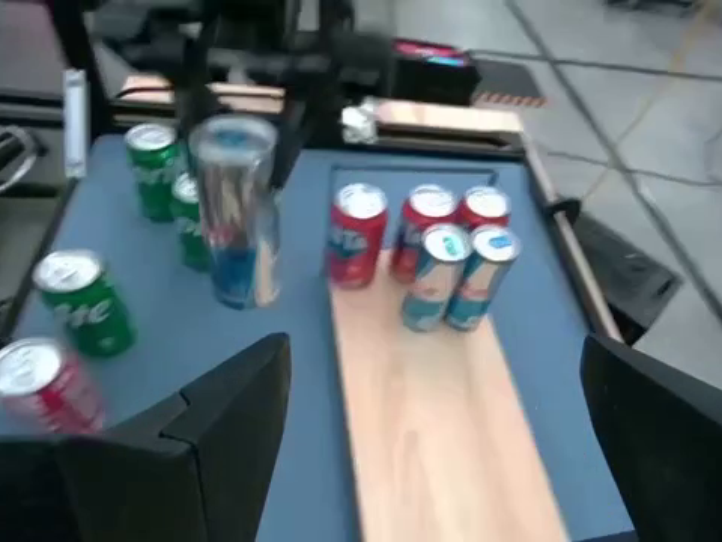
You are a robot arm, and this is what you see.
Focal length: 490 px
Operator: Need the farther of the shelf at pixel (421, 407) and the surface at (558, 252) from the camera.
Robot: The surface at (558, 252) is the farther one.
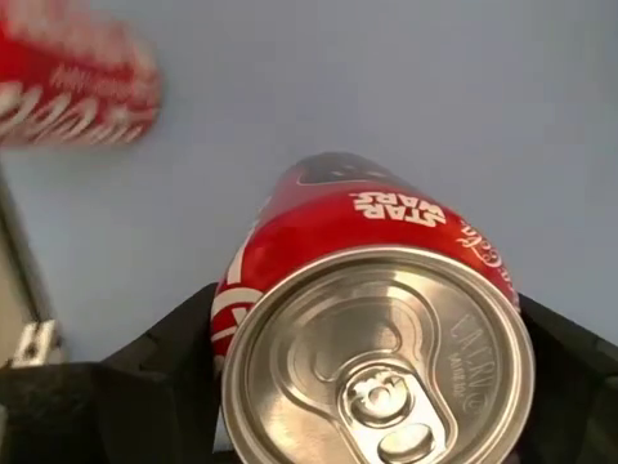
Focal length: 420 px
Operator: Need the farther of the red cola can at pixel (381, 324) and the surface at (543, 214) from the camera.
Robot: The surface at (543, 214) is the farther one.
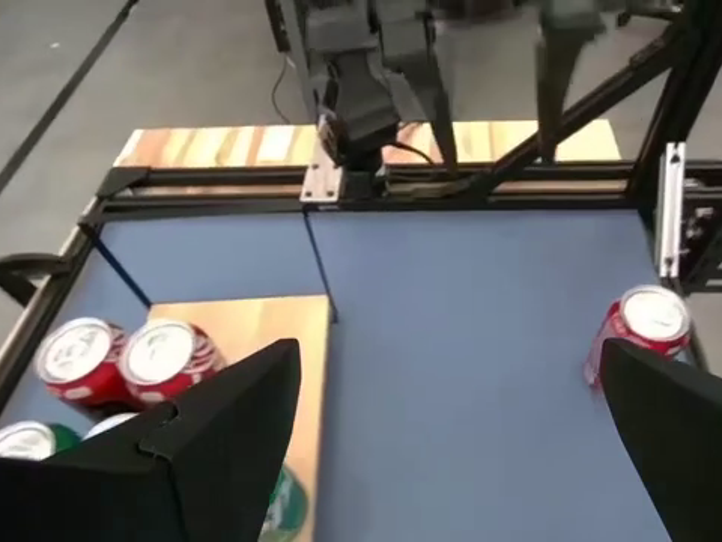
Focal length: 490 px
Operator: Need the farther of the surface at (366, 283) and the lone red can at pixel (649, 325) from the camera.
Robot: The surface at (366, 283) is the farther one.
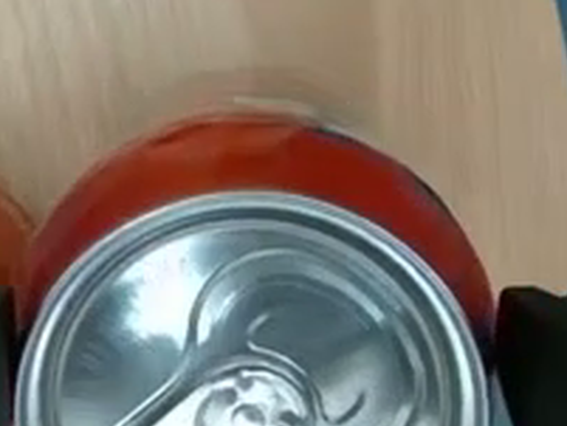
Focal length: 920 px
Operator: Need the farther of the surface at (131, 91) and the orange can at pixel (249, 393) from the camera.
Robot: The surface at (131, 91) is the farther one.
